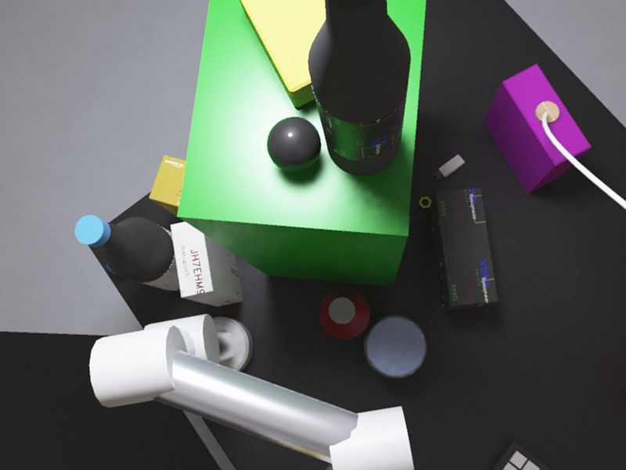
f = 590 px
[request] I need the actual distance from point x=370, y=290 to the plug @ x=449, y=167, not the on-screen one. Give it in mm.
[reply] 216
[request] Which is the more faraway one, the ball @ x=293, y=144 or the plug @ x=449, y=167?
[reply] plug
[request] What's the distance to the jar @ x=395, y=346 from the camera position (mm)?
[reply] 746
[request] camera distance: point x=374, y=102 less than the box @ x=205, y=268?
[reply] Yes.
